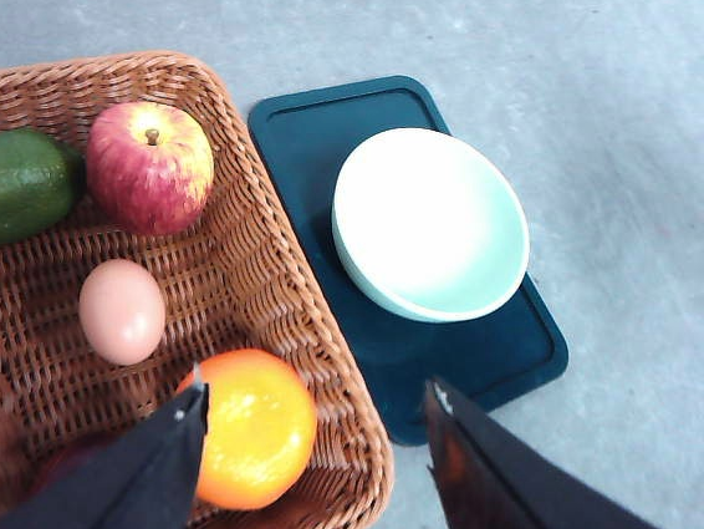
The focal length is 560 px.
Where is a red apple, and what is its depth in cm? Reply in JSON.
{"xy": [149, 153], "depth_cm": 30.3}
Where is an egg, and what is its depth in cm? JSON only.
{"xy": [122, 305], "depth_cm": 29.9}
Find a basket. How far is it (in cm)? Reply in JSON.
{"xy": [9, 381], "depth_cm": 30.4}
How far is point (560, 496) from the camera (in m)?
0.081
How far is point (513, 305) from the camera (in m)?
0.431
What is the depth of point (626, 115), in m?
0.563
